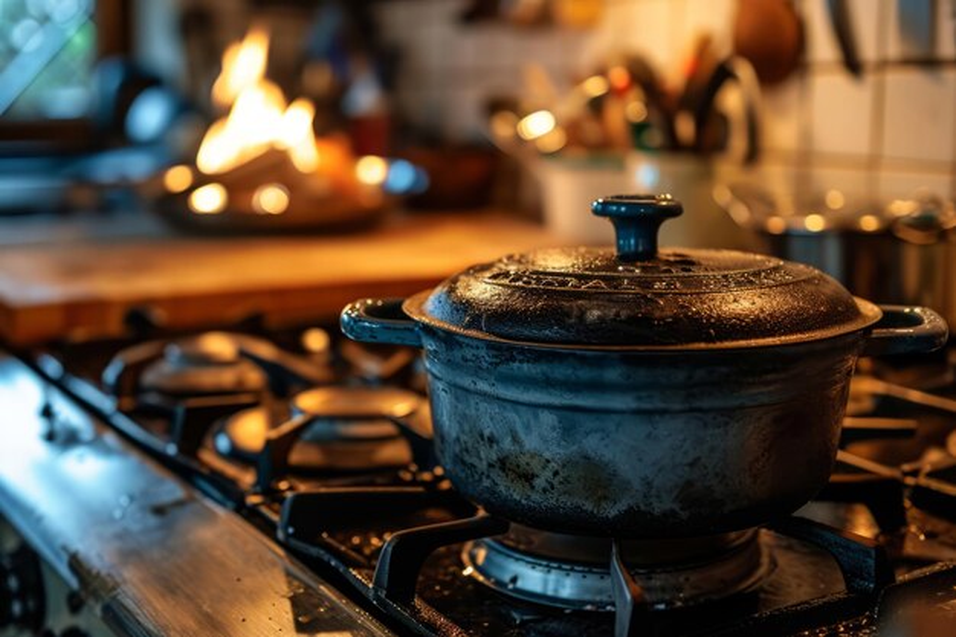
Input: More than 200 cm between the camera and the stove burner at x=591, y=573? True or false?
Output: False
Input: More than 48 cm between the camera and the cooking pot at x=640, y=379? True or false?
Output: True
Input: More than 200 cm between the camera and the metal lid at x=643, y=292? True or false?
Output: False
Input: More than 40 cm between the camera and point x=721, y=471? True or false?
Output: True
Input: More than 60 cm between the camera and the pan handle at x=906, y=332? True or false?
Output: True
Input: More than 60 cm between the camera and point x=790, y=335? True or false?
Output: True
